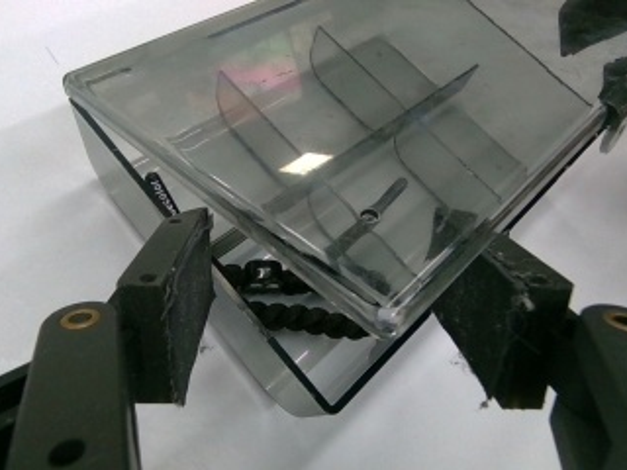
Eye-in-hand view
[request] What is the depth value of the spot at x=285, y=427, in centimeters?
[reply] It's about 14.4 cm away.
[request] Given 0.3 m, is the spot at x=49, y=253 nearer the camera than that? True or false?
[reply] true
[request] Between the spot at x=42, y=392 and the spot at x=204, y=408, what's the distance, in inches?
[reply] Just about 3.7 in.
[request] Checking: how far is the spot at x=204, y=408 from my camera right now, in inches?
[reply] I'd estimate 5.5 in.
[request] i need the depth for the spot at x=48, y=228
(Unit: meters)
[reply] About 0.149 m from the camera.
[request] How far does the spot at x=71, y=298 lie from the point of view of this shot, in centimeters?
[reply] Around 14.1 cm.
